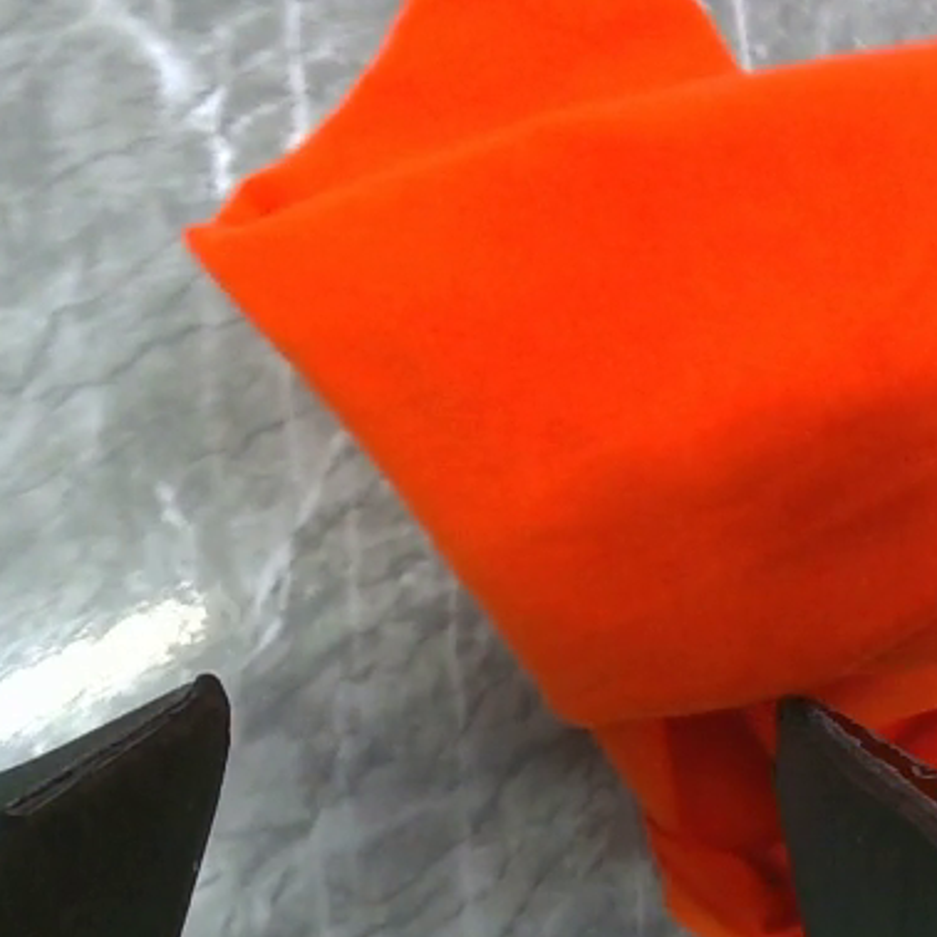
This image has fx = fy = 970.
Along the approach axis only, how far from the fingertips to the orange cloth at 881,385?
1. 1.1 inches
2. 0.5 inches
1
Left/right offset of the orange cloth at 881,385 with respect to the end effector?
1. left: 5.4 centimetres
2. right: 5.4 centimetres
2
